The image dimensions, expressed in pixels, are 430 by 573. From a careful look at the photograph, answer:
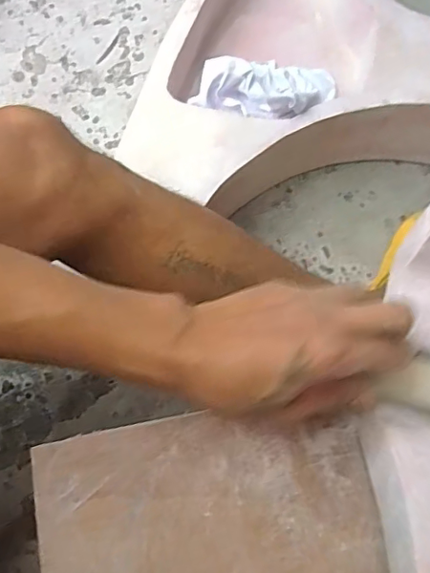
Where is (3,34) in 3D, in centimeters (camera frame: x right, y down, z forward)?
(-32.6, -38.8, 79.4)

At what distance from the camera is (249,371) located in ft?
1.003

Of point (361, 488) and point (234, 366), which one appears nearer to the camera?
point (234, 366)

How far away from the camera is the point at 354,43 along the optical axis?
28.61 inches

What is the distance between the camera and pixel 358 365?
31.6 cm

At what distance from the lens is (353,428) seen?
0.403 m

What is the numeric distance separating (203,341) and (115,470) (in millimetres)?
131

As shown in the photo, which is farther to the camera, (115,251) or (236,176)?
(236,176)

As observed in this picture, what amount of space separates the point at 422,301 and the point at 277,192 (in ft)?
1.299

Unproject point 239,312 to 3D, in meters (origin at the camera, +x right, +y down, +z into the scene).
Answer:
(0.014, 0.015, 0.329)

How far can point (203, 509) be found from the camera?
378 mm

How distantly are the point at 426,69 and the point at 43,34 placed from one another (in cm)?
55.4

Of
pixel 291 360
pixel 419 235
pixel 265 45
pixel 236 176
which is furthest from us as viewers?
pixel 265 45

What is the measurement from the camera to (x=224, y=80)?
2.069ft

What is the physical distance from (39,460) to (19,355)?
0.392 ft

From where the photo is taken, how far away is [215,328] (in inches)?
12.66

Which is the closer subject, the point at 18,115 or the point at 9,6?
the point at 18,115

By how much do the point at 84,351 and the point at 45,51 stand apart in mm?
666

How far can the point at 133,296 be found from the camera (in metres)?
0.318

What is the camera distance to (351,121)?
653mm

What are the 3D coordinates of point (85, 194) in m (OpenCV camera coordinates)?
(-0.100, -0.072, 0.407)

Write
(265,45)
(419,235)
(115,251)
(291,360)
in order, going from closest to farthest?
1. (291,360)
2. (419,235)
3. (115,251)
4. (265,45)

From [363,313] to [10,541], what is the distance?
1.661 ft
